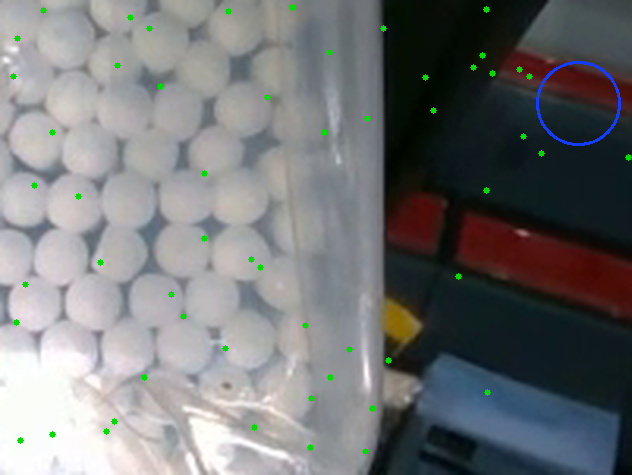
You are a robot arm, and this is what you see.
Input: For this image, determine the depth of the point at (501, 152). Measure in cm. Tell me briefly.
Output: About 108 cm.
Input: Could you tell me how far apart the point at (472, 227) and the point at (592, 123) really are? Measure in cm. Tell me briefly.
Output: Close to 41 cm.
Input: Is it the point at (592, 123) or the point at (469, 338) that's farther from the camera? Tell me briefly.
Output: Farther: the point at (592, 123)
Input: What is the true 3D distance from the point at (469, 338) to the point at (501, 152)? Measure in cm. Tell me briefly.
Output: Approximately 42 cm.
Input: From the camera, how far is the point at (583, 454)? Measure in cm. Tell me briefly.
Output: Roughly 68 cm.
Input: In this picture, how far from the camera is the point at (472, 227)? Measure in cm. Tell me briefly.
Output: Roughly 71 cm.
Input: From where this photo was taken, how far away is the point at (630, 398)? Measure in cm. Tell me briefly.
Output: Roughly 70 cm from the viewpoint.
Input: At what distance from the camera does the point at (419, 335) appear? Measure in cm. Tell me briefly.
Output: I'd say 71 cm.
